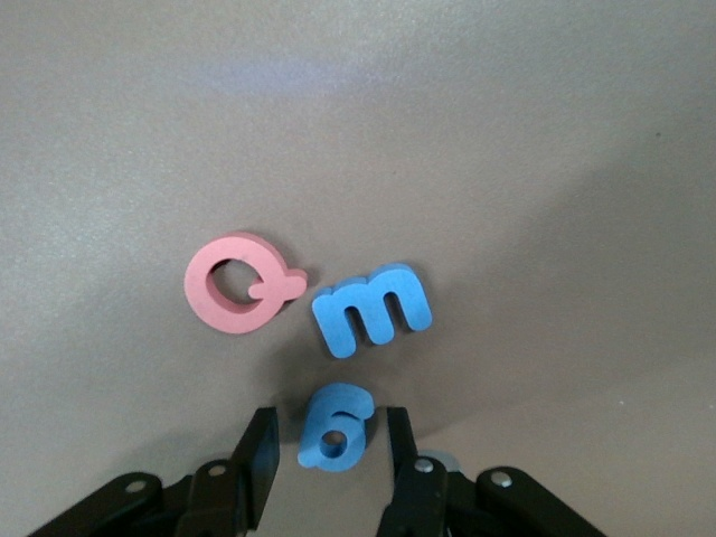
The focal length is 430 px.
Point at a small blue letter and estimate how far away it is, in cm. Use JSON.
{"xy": [333, 426], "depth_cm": 15.6}
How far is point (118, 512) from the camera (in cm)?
9.7
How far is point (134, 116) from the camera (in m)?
0.133
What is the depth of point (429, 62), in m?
0.132
